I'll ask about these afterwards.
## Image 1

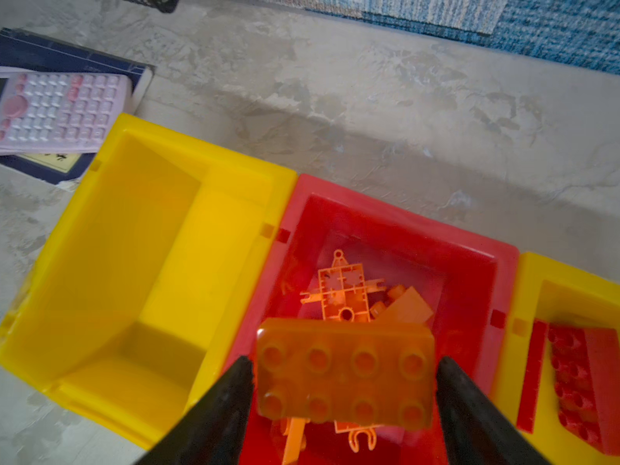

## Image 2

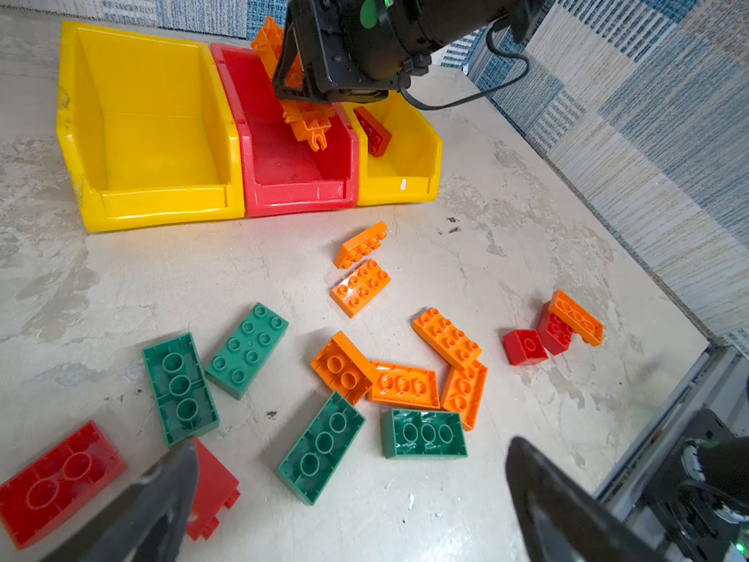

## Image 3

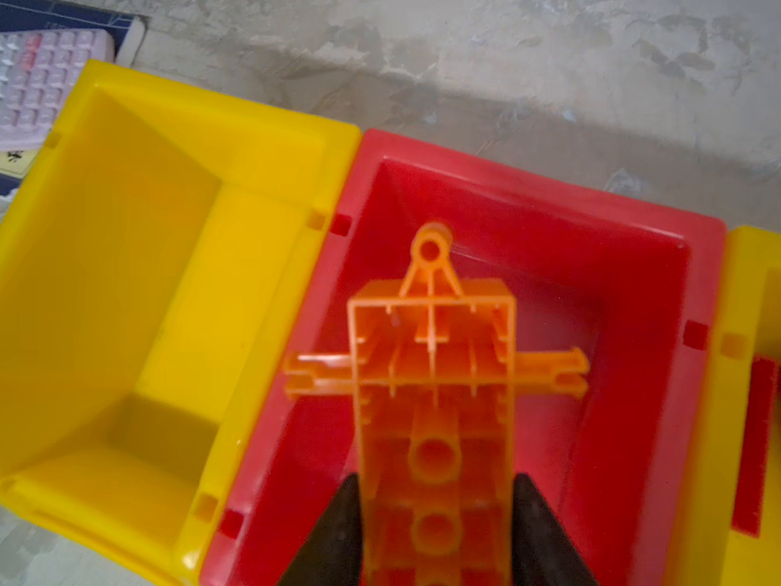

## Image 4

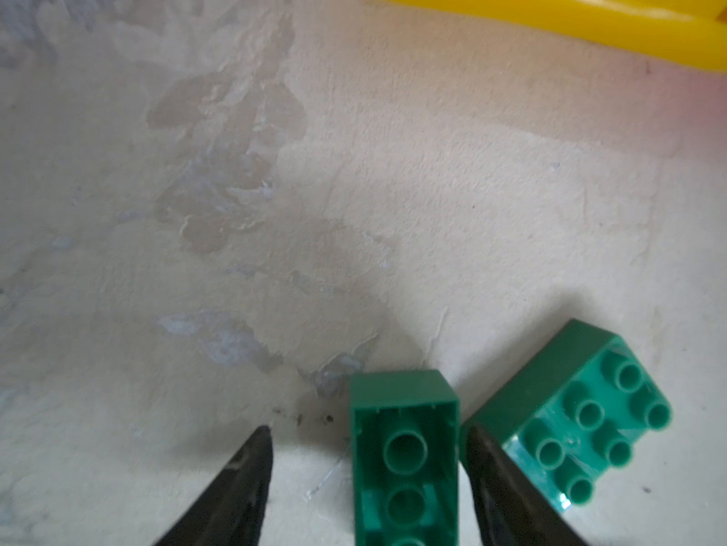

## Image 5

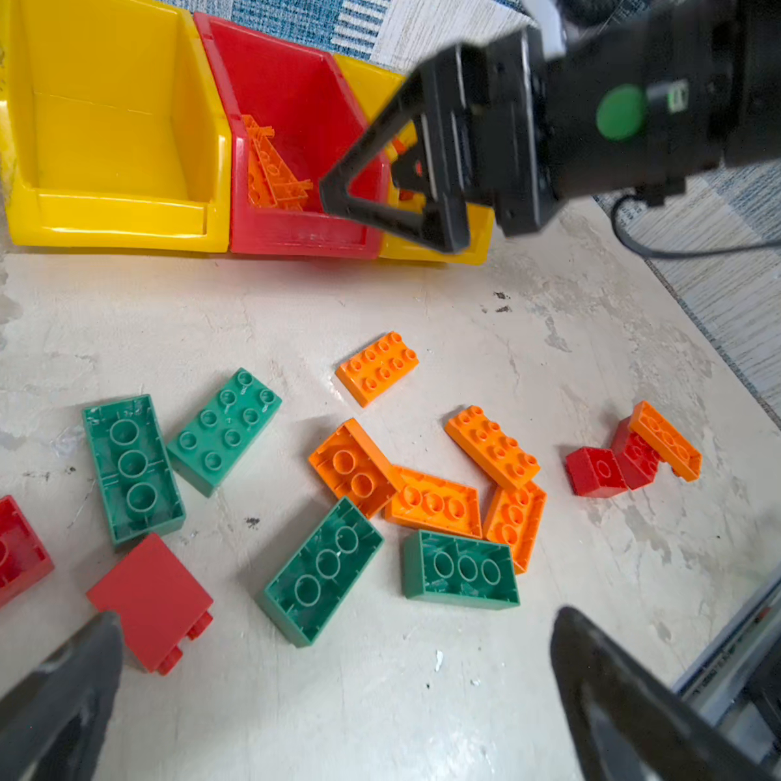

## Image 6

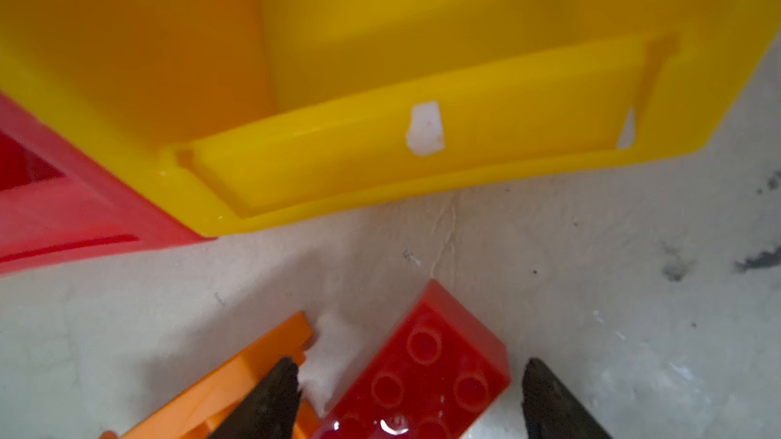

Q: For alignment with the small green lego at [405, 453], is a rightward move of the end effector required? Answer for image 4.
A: yes
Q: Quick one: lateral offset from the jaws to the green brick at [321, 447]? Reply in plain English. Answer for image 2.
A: Approximately 2 cm to the left.
